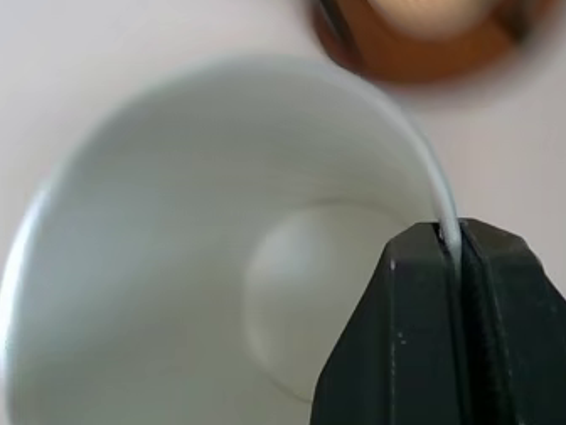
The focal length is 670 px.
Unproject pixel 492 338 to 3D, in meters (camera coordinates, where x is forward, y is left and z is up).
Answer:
(0.065, -0.021, -0.013)

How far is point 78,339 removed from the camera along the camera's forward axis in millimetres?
122

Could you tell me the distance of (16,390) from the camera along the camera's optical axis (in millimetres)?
111

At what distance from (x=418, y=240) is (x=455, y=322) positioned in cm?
1.8

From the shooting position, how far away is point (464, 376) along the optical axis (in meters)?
0.062

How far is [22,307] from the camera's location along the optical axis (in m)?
0.115

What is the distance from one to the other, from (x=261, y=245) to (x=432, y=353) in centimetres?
10.2

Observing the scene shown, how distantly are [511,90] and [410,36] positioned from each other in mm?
41

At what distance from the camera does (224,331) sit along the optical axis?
159 millimetres

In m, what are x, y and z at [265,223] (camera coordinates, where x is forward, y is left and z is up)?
(0.161, 0.004, -0.003)

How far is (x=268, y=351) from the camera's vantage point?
16.3 cm

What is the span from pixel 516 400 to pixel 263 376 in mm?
106

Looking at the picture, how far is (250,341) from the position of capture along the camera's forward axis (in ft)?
0.534

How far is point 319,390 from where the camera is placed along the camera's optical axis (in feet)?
0.216

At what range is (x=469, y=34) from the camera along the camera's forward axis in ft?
0.748

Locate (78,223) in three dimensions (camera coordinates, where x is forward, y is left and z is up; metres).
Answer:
(0.120, 0.035, -0.002)

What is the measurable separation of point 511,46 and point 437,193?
0.154 metres
